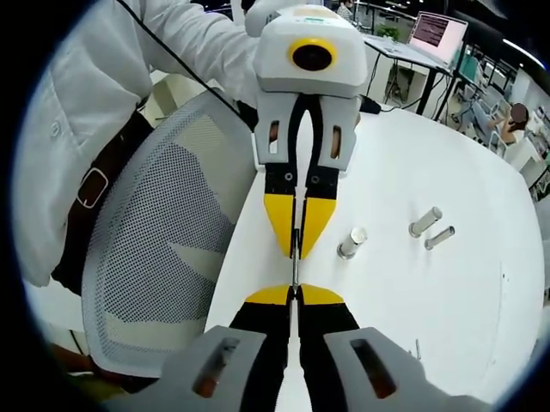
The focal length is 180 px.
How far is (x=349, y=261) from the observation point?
0.226 meters

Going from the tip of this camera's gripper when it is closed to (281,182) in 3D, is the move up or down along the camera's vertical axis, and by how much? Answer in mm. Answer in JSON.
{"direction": "up", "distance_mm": 79}

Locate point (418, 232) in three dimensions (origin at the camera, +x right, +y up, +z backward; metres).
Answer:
(0.201, -0.039, -0.223)

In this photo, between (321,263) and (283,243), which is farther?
(321,263)

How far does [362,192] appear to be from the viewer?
0.912 ft

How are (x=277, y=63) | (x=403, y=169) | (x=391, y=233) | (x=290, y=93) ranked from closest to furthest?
(x=277, y=63)
(x=290, y=93)
(x=391, y=233)
(x=403, y=169)

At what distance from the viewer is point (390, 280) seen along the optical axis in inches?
8.08

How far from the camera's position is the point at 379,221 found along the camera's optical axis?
0.823 ft

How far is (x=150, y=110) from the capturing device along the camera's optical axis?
1204 mm

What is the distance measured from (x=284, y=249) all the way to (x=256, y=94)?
12.3 cm

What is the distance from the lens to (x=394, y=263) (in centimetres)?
21.6

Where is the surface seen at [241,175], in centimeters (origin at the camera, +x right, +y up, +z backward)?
(-8.0, 5.5, -31.4)

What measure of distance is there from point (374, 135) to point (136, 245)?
47.3 cm

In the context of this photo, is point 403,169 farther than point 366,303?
Yes

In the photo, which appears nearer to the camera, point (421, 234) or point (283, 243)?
point (283, 243)

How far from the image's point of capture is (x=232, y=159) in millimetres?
293

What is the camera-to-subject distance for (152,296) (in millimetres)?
166

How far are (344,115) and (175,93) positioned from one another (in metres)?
2.065

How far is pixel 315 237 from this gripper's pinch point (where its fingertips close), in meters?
0.043

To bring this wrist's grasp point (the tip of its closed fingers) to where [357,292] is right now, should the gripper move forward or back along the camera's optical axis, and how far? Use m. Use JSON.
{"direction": "forward", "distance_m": 0.078}

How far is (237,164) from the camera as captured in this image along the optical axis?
30.3cm

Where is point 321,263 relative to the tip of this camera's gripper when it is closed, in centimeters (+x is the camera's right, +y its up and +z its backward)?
(4.3, -1.3, -10.3)

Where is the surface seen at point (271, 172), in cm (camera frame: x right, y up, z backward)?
(-1.0, 2.5, -12.8)

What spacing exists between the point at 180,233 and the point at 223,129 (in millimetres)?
177

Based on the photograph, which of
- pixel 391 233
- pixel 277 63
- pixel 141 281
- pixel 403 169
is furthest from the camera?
pixel 403 169

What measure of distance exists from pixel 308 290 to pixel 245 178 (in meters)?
0.258

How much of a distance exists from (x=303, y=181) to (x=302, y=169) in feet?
0.085
